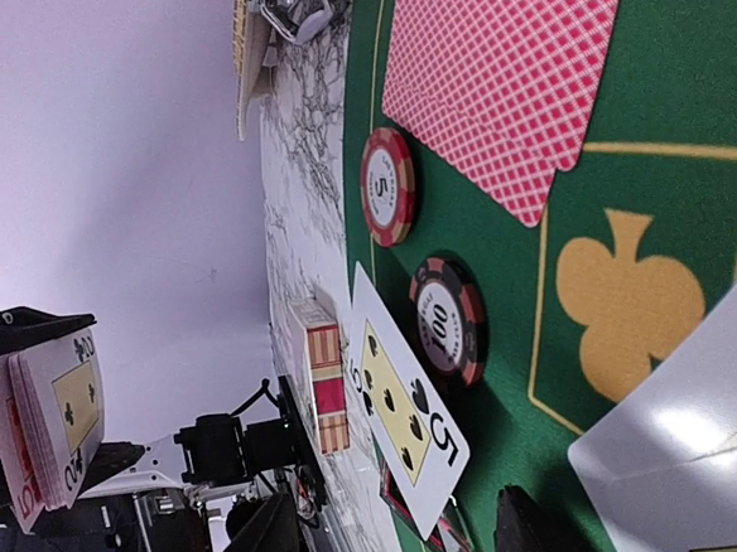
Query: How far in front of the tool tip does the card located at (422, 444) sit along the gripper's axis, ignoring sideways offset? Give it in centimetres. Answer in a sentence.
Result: The gripper's remaining advance to be level with the card located at (422, 444) is 3.3 cm.
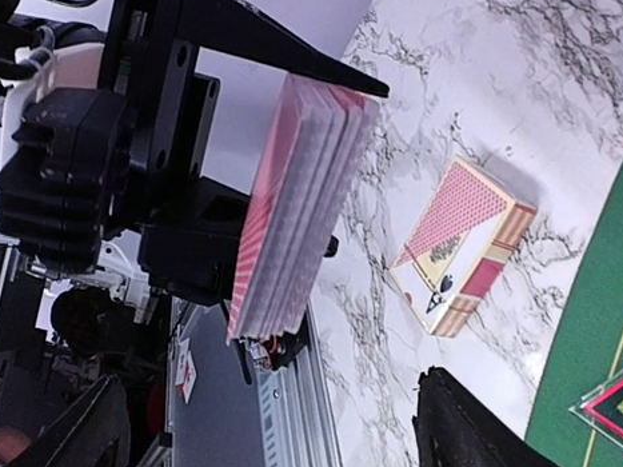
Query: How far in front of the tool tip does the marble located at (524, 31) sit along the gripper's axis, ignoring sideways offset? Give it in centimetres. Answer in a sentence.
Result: The gripper's remaining advance to be level with the marble located at (524, 31) is 20.8 cm.
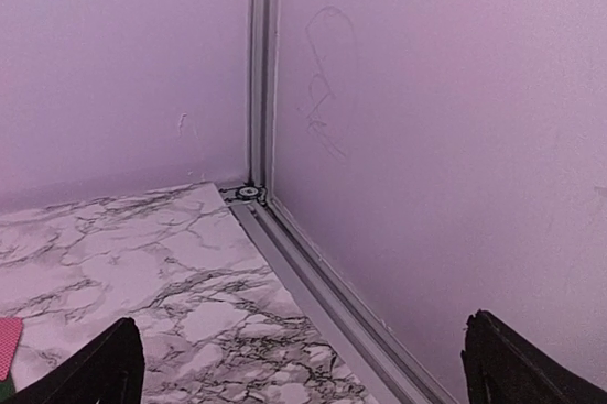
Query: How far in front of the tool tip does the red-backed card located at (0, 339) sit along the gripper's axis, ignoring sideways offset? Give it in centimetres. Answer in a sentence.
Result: The gripper's remaining advance to be level with the red-backed card located at (0, 339) is 6.8 cm.
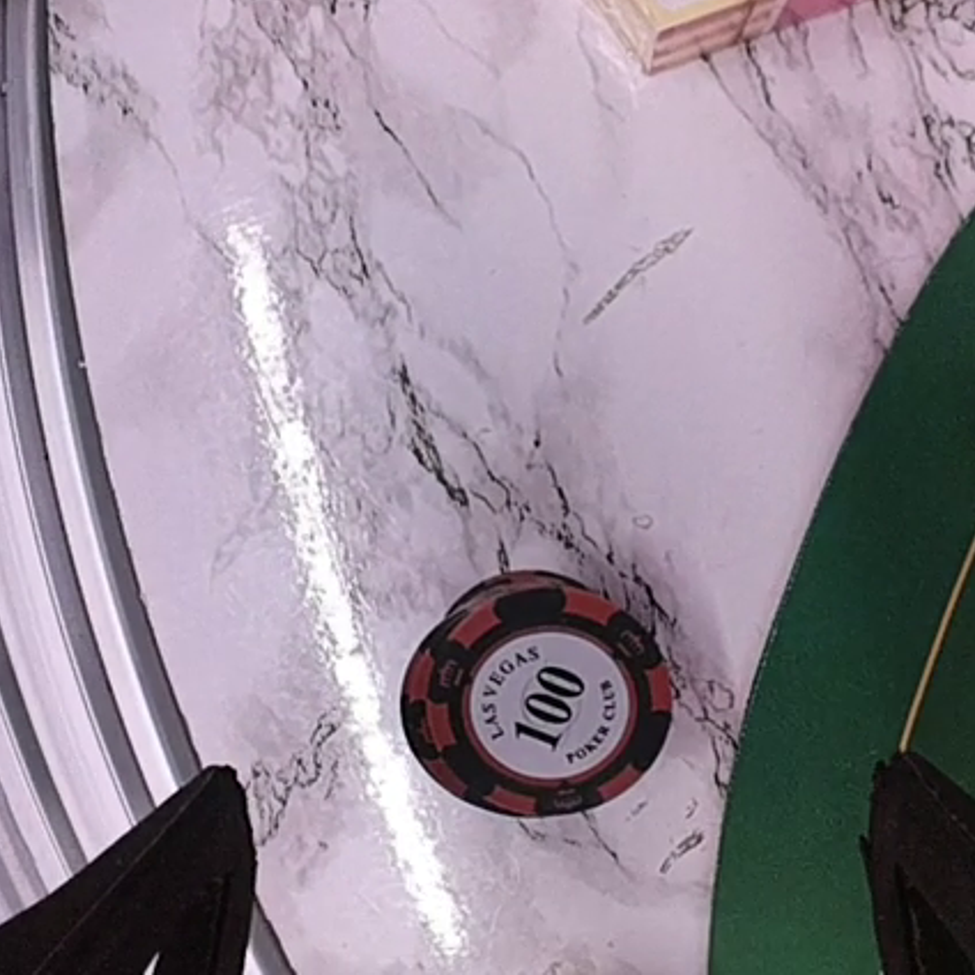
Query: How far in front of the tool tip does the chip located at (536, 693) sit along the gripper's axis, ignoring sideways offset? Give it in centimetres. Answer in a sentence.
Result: The gripper's remaining advance to be level with the chip located at (536, 693) is 2.5 cm.
